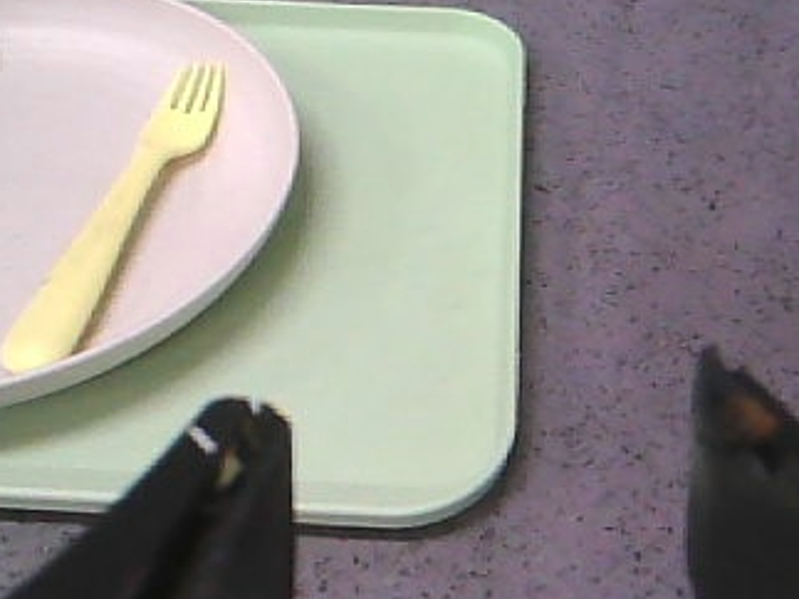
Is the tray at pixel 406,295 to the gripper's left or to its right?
left
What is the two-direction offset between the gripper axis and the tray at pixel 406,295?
left 23 mm; down 120 mm
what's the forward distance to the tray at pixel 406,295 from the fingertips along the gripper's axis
around 266 mm
